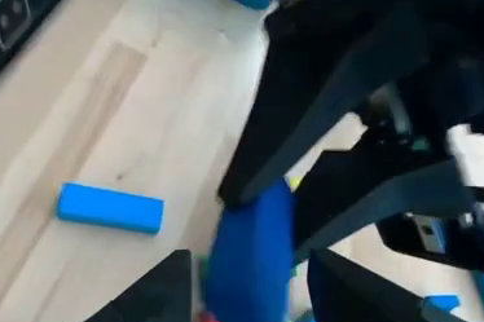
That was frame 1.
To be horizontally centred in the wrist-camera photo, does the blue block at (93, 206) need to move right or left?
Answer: Right
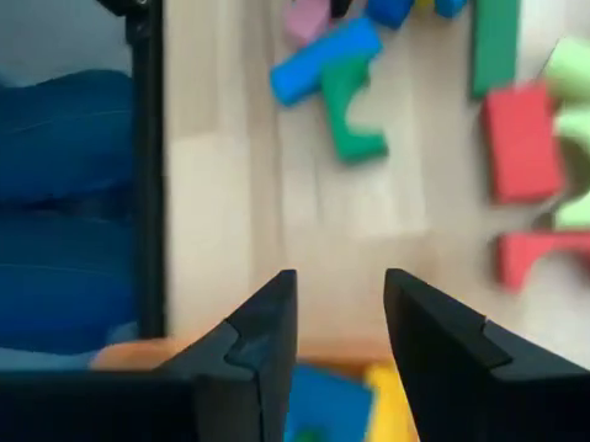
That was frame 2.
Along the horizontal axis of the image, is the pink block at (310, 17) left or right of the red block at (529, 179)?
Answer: Left
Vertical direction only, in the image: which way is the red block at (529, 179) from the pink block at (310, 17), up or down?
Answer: Down
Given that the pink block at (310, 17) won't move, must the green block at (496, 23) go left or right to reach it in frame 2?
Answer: Left
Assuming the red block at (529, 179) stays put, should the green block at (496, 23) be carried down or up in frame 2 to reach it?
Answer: Down
